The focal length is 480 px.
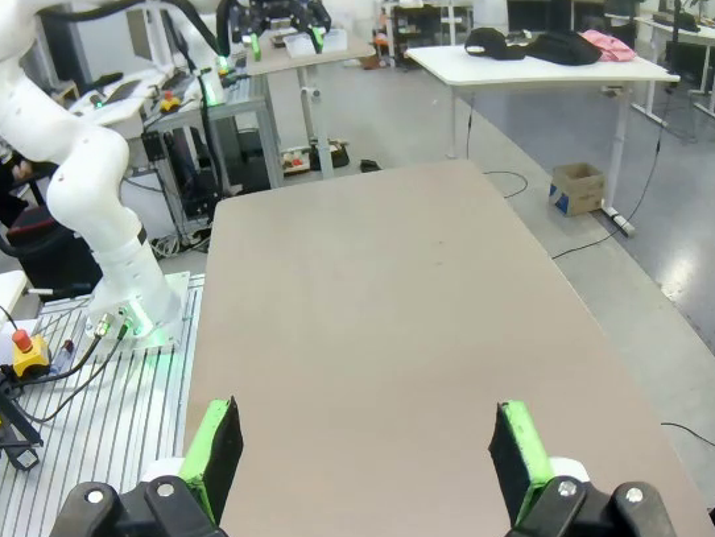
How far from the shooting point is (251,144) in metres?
2.757

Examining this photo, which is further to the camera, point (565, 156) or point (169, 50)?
point (565, 156)

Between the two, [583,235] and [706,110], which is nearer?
[583,235]

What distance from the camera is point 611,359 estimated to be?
0.592 metres

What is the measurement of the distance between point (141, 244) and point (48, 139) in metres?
0.285

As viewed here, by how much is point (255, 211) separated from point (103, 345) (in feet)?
1.421

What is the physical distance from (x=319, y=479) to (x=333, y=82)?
16.133 feet

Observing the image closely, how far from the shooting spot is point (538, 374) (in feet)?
1.945

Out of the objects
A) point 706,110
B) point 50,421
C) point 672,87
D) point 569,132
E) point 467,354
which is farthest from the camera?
point 672,87

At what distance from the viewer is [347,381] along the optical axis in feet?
2.026

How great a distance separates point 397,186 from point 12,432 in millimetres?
933

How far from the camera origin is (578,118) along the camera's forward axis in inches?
141.42

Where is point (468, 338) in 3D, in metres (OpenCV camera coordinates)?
(0.159, 0.099, 0.658)

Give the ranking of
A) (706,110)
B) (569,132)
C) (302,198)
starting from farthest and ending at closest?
(706,110) → (569,132) → (302,198)

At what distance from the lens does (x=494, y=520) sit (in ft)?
1.456

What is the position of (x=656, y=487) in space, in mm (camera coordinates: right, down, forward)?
(349, 250, 432)

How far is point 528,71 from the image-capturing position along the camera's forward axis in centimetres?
170.0

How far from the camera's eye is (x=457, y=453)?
1.691ft

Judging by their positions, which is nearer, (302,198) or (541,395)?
(541,395)

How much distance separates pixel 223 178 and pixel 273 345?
204.1 centimetres

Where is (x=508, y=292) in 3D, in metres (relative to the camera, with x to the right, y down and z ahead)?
(0.238, 0.037, 0.723)

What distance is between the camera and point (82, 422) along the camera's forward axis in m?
0.750

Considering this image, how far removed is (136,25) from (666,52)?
4.154 metres
